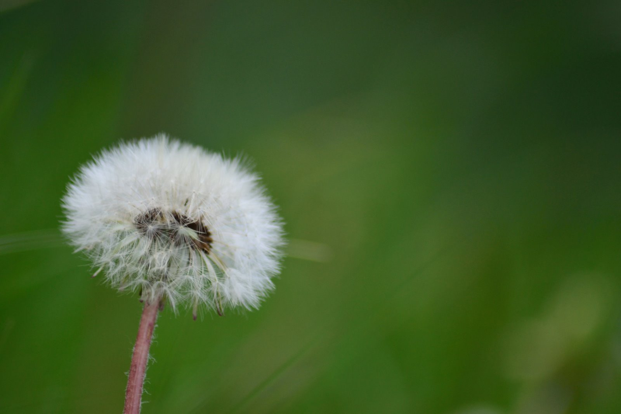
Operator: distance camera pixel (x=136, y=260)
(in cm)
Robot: 12.6
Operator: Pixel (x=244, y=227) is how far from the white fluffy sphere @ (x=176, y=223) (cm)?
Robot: 1.4
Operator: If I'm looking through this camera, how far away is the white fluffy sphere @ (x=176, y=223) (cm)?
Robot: 12.8
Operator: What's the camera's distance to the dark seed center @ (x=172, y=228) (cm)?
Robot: 12.9
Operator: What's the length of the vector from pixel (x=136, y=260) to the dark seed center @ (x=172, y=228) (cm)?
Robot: 0.8
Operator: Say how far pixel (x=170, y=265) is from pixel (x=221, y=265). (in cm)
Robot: 0.9
